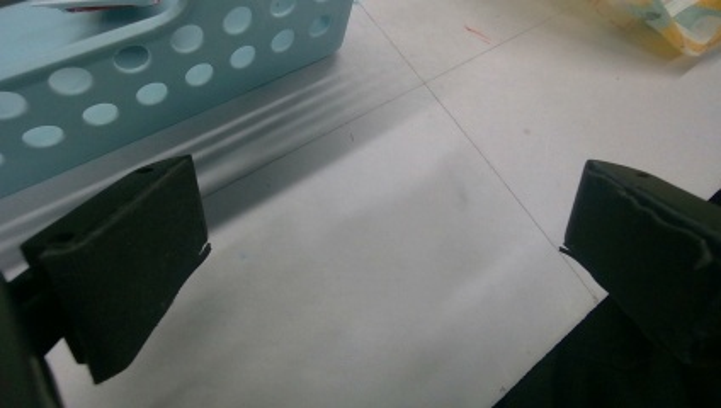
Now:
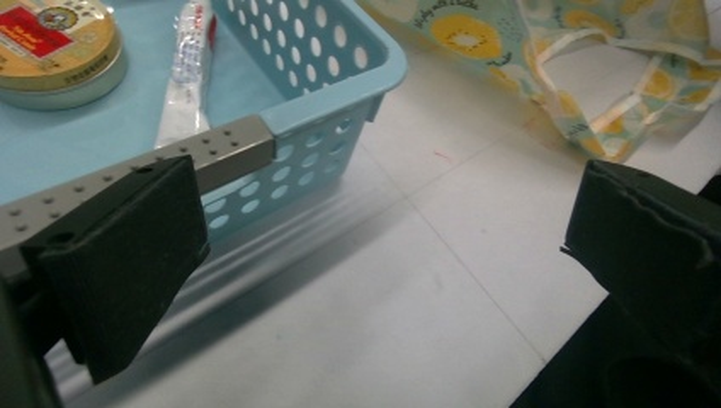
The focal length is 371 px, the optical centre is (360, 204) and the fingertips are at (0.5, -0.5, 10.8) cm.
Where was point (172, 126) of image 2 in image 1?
out of view
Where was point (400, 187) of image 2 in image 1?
[417, 70]
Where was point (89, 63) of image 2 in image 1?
out of view
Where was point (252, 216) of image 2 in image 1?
[208, 95]
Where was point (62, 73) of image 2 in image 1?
out of view
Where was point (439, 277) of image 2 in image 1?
[463, 188]
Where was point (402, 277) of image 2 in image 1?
[413, 186]
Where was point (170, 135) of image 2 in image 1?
out of view
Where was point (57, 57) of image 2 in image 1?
out of view
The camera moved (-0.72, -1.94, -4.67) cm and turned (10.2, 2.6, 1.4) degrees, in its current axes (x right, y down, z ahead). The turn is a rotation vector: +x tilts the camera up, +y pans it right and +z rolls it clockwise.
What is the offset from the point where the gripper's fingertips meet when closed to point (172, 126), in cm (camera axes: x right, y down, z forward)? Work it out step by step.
Same point in image 1: out of view, so can't triangulate
Estimated depth ≈ 18.0 cm
Right of the camera = (x - centre x) × depth / focal length = (172 - 360) × 18.0 / 371 = -9.1 cm
Down from the camera = (y - centre y) × depth / focal length = (126 - 204) × 18.0 / 371 = -3.8 cm
From the fingertips = (right, down, depth) - fingertips = (-9.1, -3.8, 18.0) - (0.5, -0.5, 10.8) = (-9.6, -3.3, 7.2) cm
If I closed now, would that point be between the fingertips? no
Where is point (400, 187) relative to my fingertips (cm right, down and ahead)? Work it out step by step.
Same point in image 1: (417, 70)
Lens distortion: small
With the camera's turn undone = (417, 70) rotated by (-10.2, -2.6, -1.4) degrees = (395, 140)
Disparity in y = 140 - 187 = -47 px
Pixels from centre = 140 - 204 = -64 px
Depth = (focal length × move down - pixels from centre × move ahead) / disparity = (371 × (-1.94) - (-64) × (-4.67)) / (-47) = (-719.74 - 298.88) / (-47) = -1018.62 / (-47) = 21.7 cm
Right of the camera = (x - centre x) × depth / focal length = (400 - 360) × 21.7 / 371 = 2.3 cm
Down from the camera = (y - centre y) × depth / focal length = (187 - 204) × 21.7 / 371 = -1.0 cm
From the fingertips = (right, down, depth) - fingertips = (2.3, -1.0, 21.7) - (0.5, -0.5, 10.8) = (1.8, -0.5, 10.9) cm
If I closed now, would that point be between the fingertips? no
